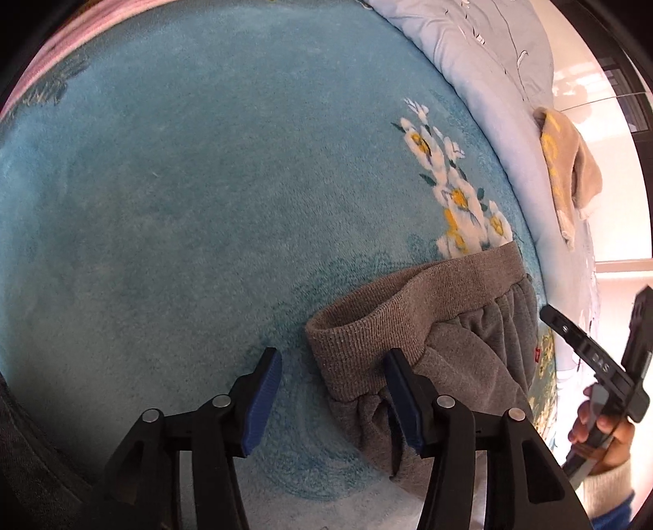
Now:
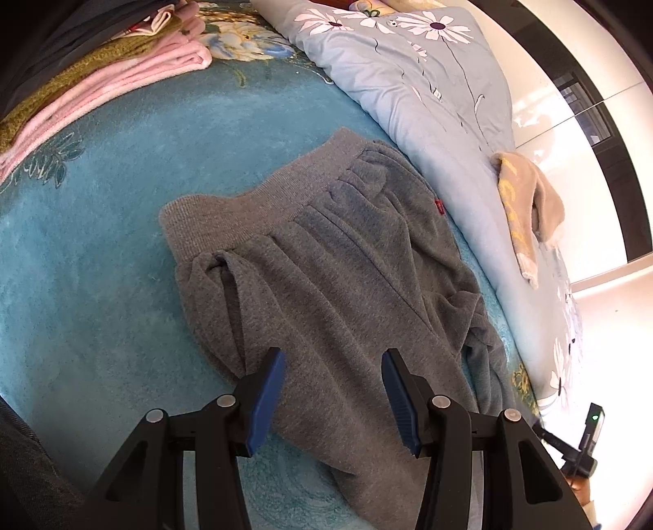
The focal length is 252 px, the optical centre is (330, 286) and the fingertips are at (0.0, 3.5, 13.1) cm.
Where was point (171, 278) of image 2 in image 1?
[177, 173]
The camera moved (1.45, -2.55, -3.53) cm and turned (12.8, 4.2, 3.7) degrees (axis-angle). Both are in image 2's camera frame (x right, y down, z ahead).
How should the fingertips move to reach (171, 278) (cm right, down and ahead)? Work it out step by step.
Match in image 1: (177, 173)
Lens distortion: too large to triangulate
Depth: about 14.6 cm
Right of the camera: about -10.8 cm
Down from the camera: about -0.5 cm
Offset = (right, down, depth) - fingertips = (-10.8, -0.5, 14.6) - (0.0, 3.5, 13.1) = (-10.8, -4.0, 1.5) cm
If I closed now, would that point be between the fingertips? no
